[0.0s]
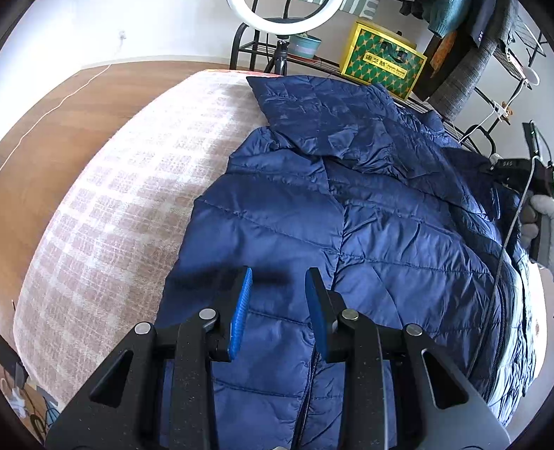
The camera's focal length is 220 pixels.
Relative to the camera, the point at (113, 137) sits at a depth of 23.0cm.
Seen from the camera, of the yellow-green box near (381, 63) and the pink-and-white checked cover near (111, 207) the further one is the yellow-green box.
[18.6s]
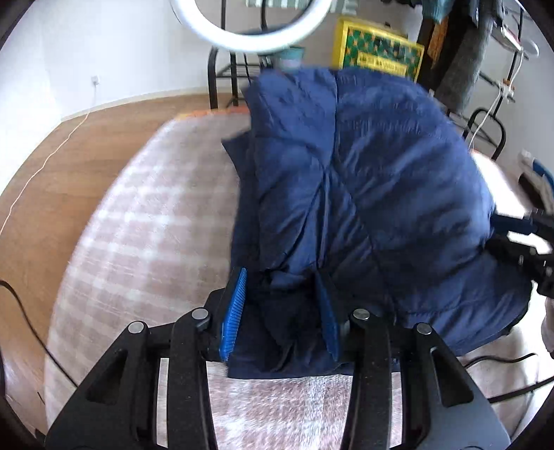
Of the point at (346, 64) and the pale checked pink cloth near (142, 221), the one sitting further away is the point at (346, 64).
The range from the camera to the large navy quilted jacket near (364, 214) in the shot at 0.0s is 16.6cm.
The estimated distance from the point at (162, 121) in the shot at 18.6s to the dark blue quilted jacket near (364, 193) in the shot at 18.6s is 113.1cm.
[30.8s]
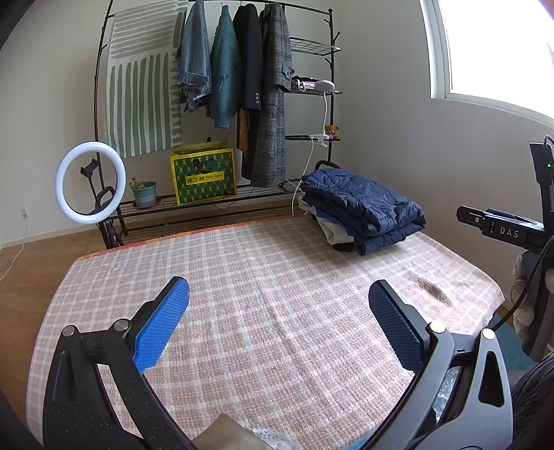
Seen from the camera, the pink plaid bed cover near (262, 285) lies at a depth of 44.1cm.
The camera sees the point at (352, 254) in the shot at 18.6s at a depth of 10.7cm.
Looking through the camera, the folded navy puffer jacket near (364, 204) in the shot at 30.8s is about 49.1cm away.
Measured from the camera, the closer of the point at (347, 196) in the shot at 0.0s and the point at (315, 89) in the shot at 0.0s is the point at (347, 196) in the shot at 0.0s.
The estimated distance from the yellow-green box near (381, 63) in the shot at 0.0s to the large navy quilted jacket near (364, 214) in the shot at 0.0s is 87.0cm.
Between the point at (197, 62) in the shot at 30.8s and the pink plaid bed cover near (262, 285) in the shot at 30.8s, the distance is 84.4cm.
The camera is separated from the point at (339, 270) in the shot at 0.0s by 14.4cm.
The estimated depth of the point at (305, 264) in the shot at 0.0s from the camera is 13.6cm.
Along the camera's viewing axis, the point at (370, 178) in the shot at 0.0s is 21.9cm out.
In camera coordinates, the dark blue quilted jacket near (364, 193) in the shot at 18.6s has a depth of 12.3cm.
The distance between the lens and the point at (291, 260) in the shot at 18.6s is 10.7cm.
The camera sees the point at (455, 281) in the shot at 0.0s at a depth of 14.8cm.
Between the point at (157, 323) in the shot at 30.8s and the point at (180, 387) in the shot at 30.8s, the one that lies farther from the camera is the point at (180, 387) in the shot at 30.8s.
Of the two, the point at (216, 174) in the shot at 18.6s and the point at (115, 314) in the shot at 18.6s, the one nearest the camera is the point at (115, 314) in the shot at 18.6s.
